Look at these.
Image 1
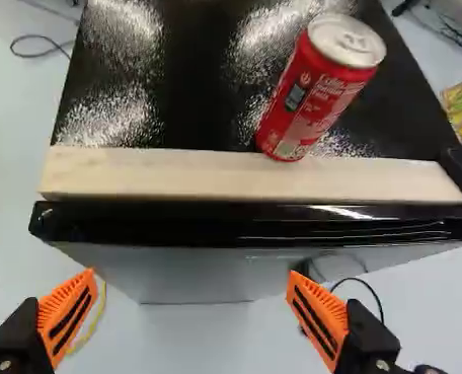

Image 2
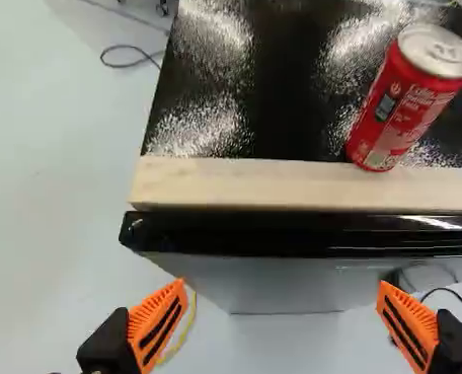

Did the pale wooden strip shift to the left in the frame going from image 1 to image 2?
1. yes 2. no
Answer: 2. no
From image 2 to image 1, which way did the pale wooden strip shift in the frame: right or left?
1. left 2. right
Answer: 1. left
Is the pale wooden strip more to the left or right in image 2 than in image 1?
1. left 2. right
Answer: 2. right
